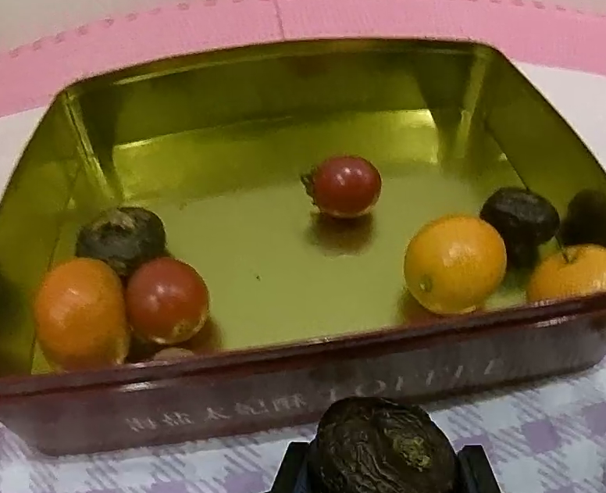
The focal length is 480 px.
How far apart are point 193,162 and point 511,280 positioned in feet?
0.55

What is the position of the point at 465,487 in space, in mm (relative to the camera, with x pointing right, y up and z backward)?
(34, -52, -91)

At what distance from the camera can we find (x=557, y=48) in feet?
1.20

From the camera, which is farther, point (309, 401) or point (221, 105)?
point (221, 105)

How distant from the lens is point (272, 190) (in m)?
0.23

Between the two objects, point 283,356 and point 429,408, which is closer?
point 283,356

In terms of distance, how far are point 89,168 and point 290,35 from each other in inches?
7.74

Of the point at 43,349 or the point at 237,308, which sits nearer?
the point at 43,349

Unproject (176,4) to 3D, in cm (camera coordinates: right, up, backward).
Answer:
(-13.1, 24.1, -42.3)

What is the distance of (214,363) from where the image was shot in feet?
0.38

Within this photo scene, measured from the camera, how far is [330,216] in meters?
0.22

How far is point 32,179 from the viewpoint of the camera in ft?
0.63

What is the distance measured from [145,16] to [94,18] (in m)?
0.06

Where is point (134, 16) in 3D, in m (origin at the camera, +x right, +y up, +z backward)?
(-0.170, 0.229, -0.416)

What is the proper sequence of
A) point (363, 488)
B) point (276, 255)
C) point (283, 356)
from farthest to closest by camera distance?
point (276, 255), point (283, 356), point (363, 488)

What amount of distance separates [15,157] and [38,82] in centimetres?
11.4

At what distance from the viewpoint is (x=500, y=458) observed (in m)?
0.14

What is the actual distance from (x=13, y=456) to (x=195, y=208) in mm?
135

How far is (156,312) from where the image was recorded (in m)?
0.16

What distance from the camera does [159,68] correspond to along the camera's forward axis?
0.764 feet

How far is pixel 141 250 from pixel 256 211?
0.06 metres

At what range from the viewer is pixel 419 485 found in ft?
0.30

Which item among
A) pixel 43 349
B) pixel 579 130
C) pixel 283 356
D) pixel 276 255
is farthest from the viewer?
pixel 579 130
